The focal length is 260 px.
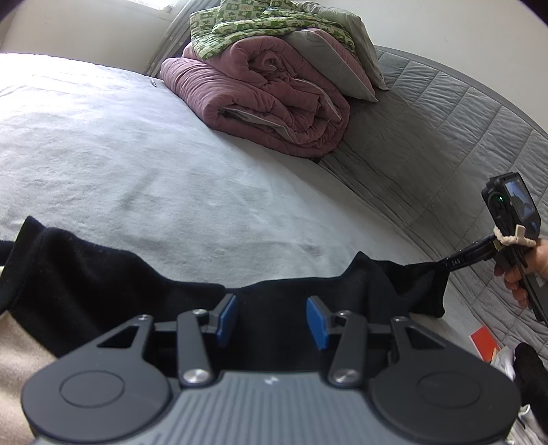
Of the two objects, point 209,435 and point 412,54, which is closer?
point 209,435

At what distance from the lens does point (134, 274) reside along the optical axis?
12.0 cm

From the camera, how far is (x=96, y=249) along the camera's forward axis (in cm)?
10.8

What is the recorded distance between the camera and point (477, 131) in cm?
55.5

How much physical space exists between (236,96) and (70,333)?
0.588m

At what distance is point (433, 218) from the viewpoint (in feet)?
2.002

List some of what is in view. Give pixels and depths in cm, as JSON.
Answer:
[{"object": "bed", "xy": [154, 164], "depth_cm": 25.8}]

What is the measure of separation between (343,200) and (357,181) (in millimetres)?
225

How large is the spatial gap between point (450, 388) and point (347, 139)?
898 millimetres

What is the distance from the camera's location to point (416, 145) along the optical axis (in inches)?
26.39

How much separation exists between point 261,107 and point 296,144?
0.185 meters

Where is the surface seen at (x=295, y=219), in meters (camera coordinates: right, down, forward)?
(0.032, -0.028, 0.329)

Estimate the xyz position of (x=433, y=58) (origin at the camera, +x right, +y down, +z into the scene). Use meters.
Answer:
(0.675, -0.756, 0.690)

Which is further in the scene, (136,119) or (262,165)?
(262,165)

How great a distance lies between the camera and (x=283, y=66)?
1.894ft

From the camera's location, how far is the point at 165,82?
76.8 cm

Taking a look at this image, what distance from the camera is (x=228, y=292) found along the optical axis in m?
0.168

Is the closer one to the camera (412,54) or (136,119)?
(136,119)
